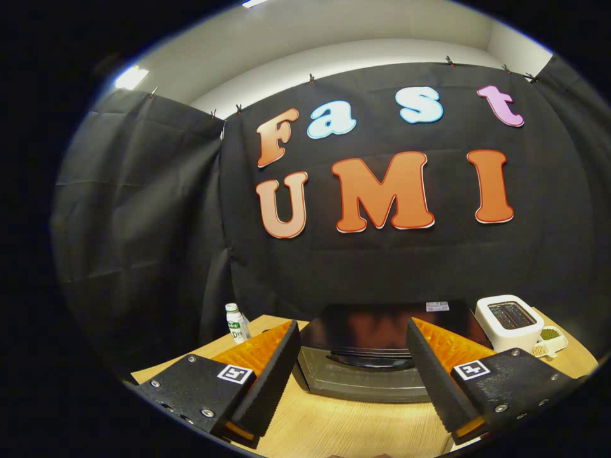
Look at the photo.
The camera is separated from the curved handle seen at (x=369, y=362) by 0.22 metres.
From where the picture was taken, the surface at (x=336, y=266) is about 0.72 metres away.
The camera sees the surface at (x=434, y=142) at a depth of 0.55 metres.
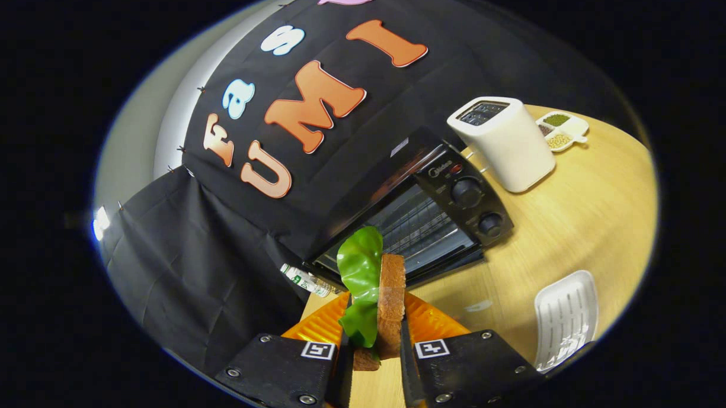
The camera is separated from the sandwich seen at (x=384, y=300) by 0.10 metres.
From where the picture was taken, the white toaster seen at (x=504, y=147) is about 0.22 metres away.
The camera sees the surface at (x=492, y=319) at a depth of 0.17 metres.
